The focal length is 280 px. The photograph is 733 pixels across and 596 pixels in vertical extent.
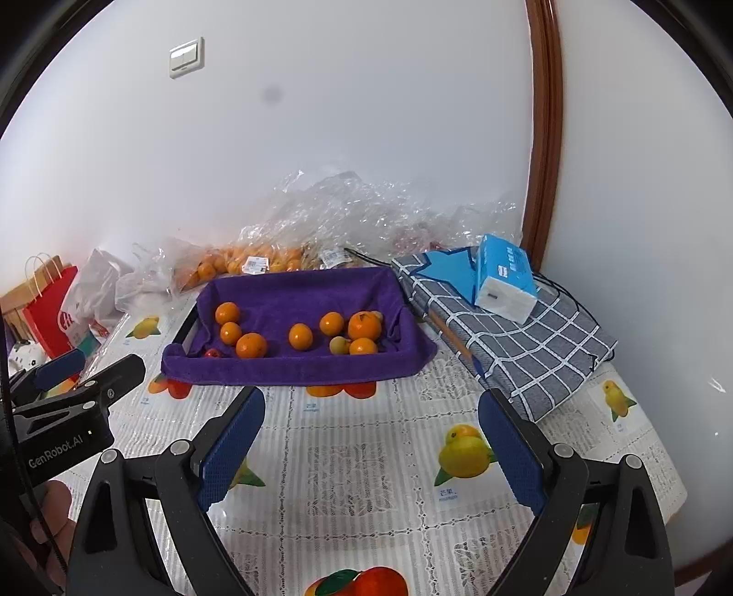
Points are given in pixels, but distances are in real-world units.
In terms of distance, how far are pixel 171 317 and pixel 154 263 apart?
0.108 metres

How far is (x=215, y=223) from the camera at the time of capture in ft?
1.843

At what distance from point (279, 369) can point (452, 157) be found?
0.549 meters

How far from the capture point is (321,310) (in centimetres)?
43.0

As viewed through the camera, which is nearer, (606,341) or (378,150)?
(606,341)

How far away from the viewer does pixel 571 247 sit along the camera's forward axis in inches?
20.74

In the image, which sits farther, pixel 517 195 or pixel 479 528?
pixel 517 195

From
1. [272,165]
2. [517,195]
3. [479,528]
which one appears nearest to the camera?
[479,528]

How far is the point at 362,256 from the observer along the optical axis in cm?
51.6

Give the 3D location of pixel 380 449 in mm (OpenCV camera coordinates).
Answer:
(8, 137, 258)

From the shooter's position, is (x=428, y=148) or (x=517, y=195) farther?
(x=517, y=195)

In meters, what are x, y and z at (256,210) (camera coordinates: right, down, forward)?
(-0.253, -0.223, 0.554)

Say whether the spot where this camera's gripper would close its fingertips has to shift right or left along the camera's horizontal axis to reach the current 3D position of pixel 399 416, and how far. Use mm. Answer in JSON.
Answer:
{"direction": "right", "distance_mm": 29}

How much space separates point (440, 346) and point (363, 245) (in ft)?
0.848

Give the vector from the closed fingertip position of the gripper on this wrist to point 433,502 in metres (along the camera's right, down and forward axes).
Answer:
(0.054, 0.134, 0.078)

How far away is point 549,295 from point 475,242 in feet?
0.676

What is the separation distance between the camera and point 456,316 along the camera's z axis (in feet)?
1.141

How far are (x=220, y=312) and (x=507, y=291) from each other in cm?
42.8

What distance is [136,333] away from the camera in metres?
0.389

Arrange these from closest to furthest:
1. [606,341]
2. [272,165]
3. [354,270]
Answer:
[606,341], [354,270], [272,165]

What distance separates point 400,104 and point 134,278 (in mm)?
626

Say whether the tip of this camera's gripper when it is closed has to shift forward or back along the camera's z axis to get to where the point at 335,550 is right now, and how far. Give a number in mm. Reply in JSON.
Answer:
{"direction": "forward", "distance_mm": 43}

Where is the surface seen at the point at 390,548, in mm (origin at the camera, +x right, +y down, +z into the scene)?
(15, 197, 174)

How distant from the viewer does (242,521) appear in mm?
184

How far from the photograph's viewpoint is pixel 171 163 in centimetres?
46.0

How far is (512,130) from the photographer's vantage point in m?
0.501

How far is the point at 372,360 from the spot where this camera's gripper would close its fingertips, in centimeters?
18.7
